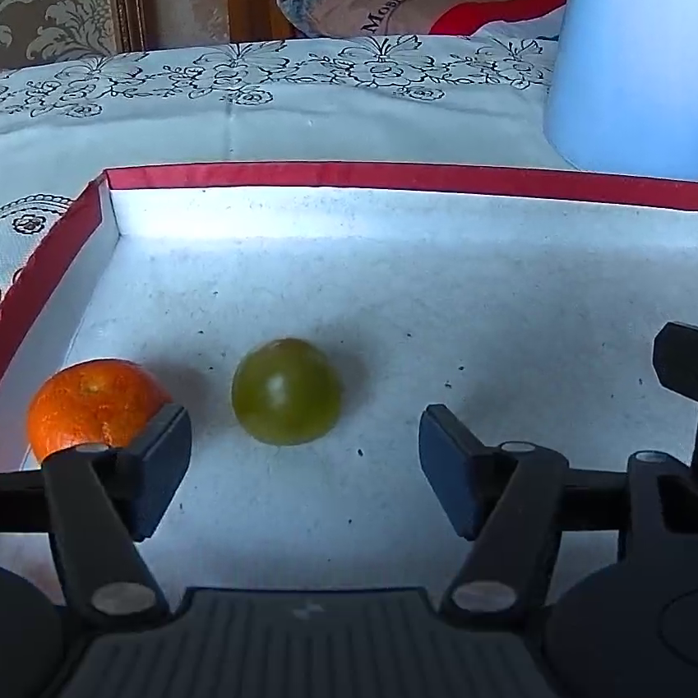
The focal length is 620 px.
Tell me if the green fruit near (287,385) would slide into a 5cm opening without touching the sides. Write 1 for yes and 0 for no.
1

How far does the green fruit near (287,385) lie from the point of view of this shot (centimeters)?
16.8cm

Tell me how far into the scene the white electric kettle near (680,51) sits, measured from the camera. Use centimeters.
26.5cm

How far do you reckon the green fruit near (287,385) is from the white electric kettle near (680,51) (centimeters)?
26.7cm

